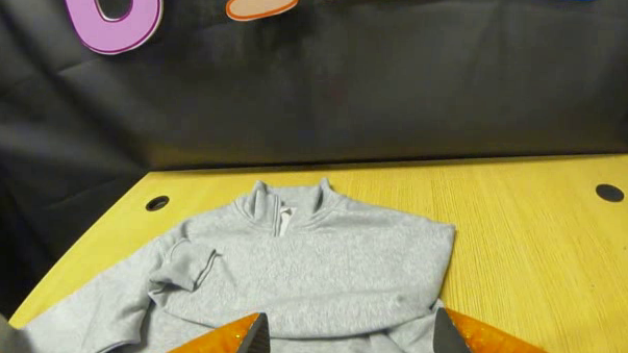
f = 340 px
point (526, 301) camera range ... 27.1 cm
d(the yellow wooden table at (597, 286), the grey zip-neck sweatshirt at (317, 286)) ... 31.8 cm
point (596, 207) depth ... 35.3 cm
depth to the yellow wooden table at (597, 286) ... 24.8 cm
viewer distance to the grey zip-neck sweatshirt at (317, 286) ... 33.7 cm
